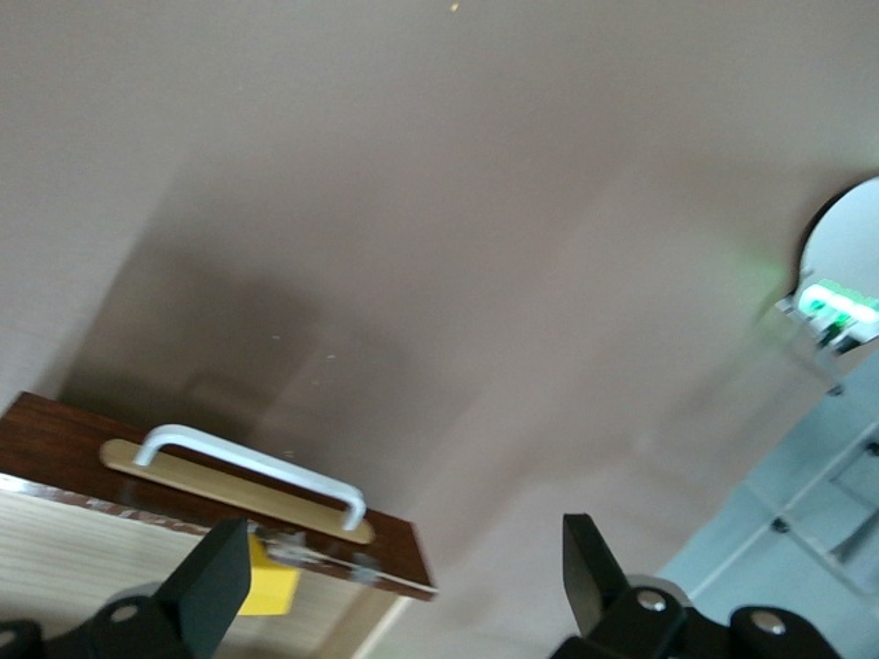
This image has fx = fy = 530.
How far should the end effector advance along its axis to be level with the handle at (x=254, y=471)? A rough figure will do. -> approximately 0.24 meters
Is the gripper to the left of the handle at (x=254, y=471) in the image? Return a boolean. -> false
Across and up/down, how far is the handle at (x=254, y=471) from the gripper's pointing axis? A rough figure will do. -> 0.13 meters to the left / 0.08 meters down
